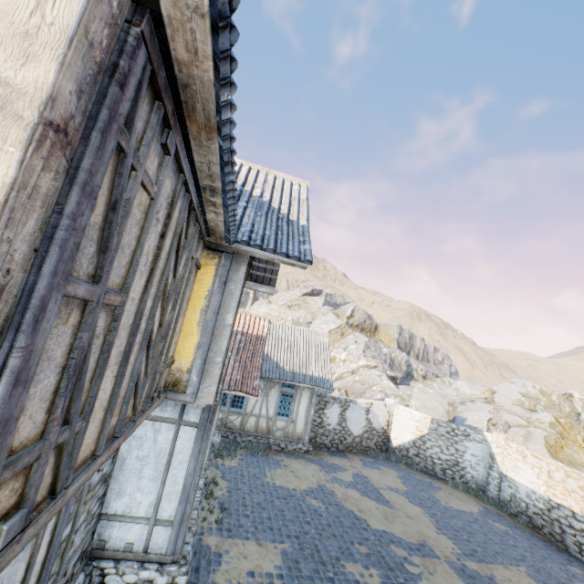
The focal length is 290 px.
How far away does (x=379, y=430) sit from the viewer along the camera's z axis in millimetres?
18016

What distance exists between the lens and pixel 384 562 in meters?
8.27

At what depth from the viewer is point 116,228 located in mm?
1838

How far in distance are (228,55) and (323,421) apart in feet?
56.0

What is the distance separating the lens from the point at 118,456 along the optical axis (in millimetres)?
5504

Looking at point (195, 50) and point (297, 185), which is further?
point (297, 185)

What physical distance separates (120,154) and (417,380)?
3702 centimetres

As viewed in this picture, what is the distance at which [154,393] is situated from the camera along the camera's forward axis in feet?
14.3

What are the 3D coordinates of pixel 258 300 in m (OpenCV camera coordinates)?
(-5.93, 1.54, 51.97)

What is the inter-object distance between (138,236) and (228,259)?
11.3 feet

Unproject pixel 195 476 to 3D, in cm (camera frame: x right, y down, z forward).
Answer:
(-189, 363, 573)

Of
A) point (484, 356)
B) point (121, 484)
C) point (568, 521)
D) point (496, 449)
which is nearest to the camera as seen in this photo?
point (121, 484)

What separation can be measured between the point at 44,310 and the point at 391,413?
20.2 metres

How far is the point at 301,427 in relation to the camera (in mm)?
15500

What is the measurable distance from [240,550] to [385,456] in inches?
498

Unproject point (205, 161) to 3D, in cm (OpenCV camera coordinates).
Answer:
(-82, -124, 279)

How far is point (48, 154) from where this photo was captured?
123 centimetres

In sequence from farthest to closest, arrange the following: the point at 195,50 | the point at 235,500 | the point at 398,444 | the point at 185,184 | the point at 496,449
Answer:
1. the point at 398,444
2. the point at 496,449
3. the point at 235,500
4. the point at 185,184
5. the point at 195,50

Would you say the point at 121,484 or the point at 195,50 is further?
the point at 121,484

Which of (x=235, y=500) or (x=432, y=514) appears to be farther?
(x=432, y=514)

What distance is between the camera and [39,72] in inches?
46.1

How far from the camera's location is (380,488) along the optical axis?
42.7 ft

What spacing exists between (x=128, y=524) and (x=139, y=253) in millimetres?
5840
